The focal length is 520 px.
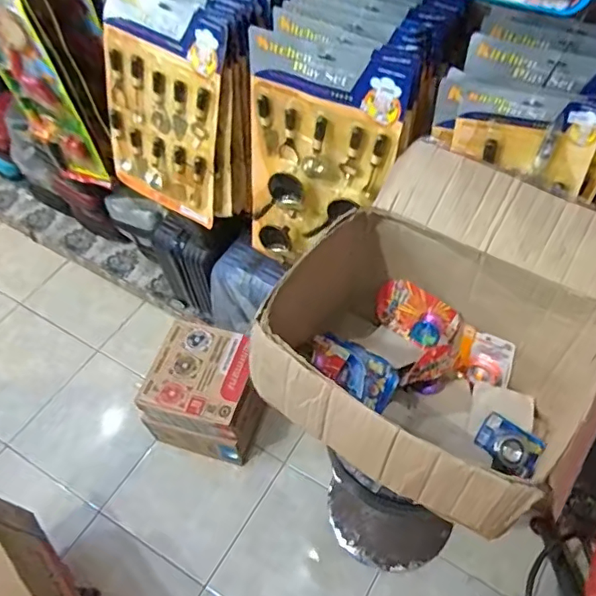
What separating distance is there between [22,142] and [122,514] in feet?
4.309

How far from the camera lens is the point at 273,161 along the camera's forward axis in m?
1.036

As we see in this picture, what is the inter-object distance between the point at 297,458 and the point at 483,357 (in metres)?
0.878

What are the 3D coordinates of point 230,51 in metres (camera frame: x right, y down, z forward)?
(-0.116, -0.440, 0.957)

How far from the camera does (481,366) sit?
989 mm

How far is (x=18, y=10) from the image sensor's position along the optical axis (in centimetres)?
123.3

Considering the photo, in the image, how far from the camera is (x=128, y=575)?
156.5 cm

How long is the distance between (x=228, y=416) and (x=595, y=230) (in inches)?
40.82

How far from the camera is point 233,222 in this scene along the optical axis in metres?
1.525

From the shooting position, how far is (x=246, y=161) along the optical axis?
1.142 meters

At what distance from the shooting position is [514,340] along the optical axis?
91.7 centimetres

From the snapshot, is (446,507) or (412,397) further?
(412,397)

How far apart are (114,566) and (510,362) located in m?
1.311

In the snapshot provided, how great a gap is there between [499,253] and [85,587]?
1492mm

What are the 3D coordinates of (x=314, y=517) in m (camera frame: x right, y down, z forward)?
(0.055, 0.672, 1.588)

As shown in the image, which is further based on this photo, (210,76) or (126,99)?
(126,99)

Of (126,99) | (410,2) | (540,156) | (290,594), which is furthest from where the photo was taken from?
(290,594)

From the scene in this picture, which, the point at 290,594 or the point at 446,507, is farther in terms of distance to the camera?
the point at 290,594

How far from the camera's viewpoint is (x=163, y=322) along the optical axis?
2011mm

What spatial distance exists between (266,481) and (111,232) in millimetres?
1196

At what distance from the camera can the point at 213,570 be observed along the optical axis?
60.26 inches

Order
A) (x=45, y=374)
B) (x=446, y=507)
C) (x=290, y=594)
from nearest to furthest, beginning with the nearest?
(x=446, y=507) < (x=290, y=594) < (x=45, y=374)

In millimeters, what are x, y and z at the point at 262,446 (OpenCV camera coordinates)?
(-109, 487, 1725)
